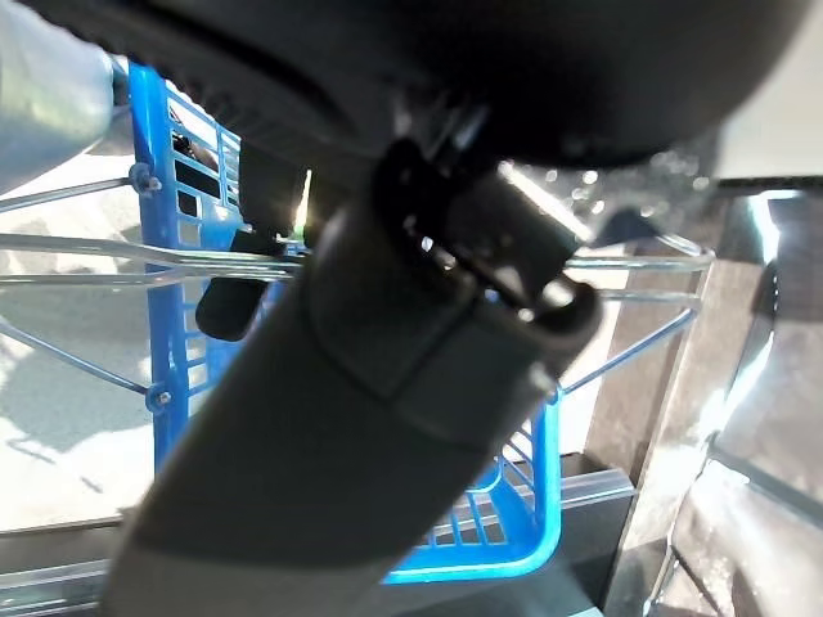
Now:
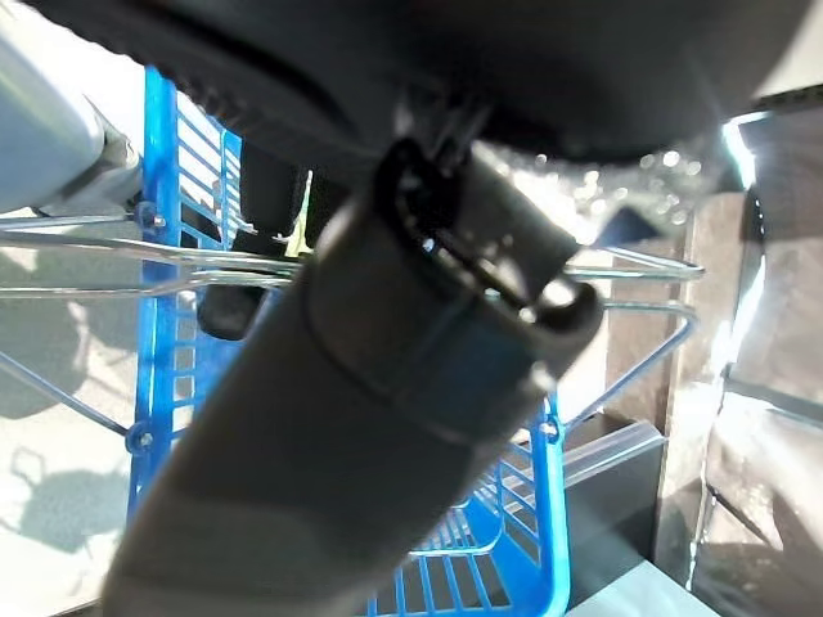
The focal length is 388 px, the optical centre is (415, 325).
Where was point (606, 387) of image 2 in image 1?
[590, 430]
